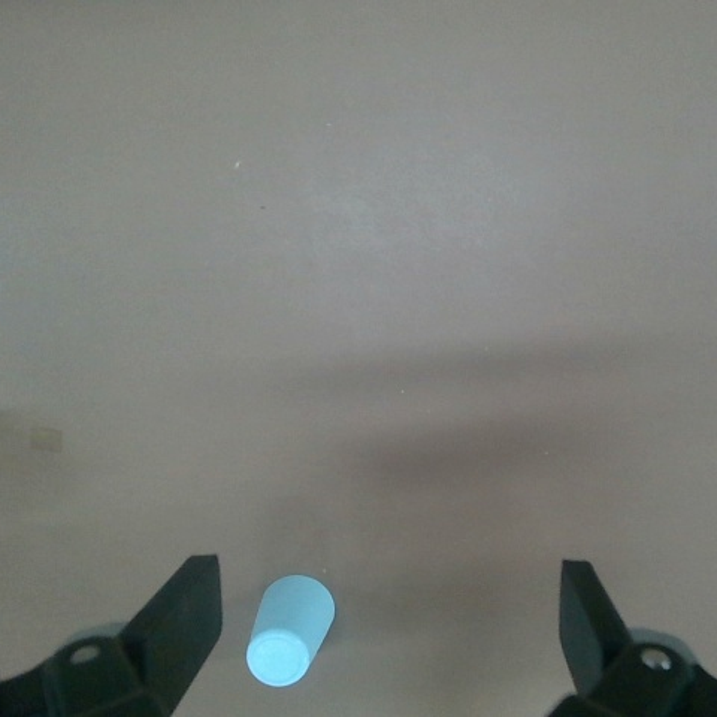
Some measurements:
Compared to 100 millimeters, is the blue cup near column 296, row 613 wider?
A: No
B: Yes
A
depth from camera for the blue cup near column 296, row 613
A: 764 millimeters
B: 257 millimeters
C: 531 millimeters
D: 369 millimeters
C
